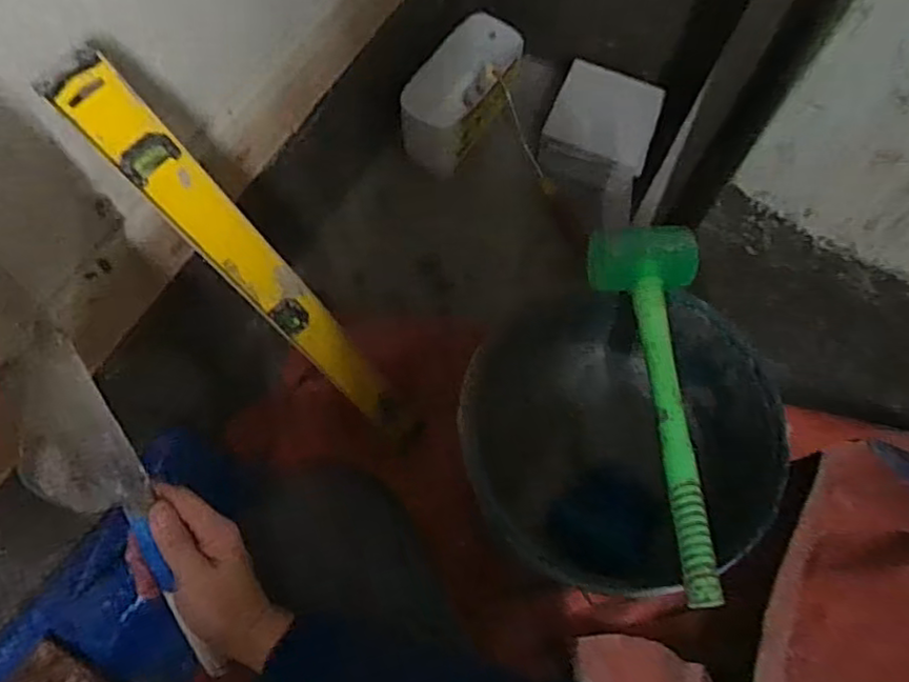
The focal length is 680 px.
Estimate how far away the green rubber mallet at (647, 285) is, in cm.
61.4
